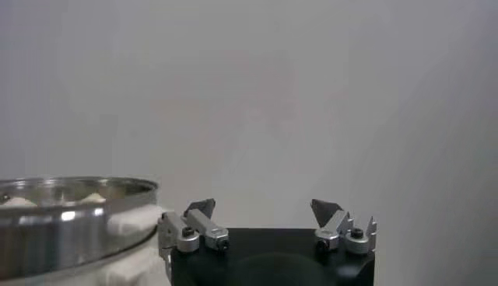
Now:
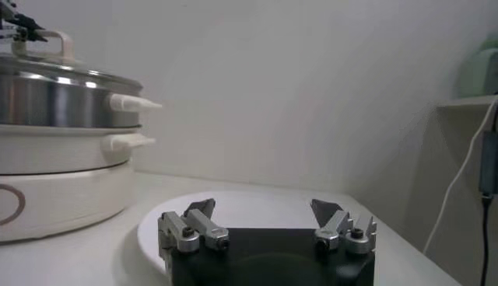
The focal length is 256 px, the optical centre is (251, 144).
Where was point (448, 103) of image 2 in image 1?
out of view
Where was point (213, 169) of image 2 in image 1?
hidden
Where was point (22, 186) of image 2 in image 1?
out of view
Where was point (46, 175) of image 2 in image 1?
out of view
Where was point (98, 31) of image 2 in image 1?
[142, 116]
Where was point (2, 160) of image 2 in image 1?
out of view
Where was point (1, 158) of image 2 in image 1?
out of view
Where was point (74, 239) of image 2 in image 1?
out of view
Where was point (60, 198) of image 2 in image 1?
out of view
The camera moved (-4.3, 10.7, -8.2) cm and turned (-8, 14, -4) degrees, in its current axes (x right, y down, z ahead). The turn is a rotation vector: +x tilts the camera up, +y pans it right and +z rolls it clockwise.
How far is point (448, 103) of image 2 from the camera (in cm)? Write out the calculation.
In image 1: out of view, so can't triangulate
Estimated depth ~ 67.3 cm
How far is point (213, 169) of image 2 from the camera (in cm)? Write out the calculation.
In image 1: hidden, so can't triangulate
Estimated depth ~ 71.8 cm
